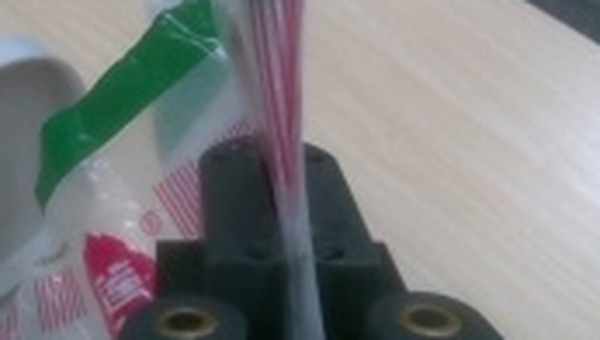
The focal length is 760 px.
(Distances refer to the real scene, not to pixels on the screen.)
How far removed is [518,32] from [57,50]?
0.931ft

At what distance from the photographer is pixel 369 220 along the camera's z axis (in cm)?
37.5

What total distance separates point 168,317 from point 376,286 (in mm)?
24

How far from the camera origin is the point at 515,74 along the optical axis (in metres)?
0.466

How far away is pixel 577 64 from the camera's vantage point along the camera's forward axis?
0.481 metres

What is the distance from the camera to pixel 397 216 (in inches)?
15.00

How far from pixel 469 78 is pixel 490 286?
14.1 centimetres

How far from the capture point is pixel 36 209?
0.201 m

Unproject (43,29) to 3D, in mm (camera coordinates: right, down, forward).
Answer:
(-150, -82, 420)

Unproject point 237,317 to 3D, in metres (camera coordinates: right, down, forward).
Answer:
(-0.006, 0.014, 0.073)

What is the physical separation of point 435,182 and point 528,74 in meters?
0.114

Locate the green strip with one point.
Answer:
(140, 88)

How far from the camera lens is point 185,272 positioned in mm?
88

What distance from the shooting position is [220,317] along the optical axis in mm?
73

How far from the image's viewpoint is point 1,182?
0.591ft
